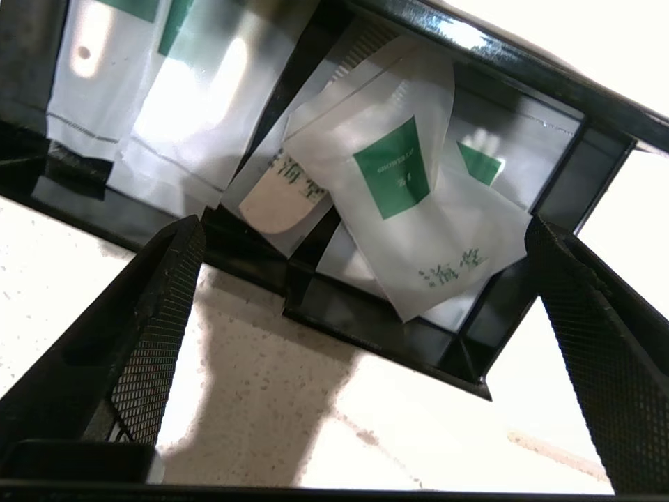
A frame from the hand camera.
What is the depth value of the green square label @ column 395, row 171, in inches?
Around 6.7 inches.
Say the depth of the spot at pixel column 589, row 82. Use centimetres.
12.7 centimetres or so.
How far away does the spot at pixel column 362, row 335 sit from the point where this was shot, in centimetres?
16.8 centimetres from the camera.
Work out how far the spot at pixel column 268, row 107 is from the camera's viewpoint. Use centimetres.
The camera is 18.0 centimetres from the spot at pixel column 268, row 107.
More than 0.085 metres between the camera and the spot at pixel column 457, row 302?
Yes.
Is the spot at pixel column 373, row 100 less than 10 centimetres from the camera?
No.
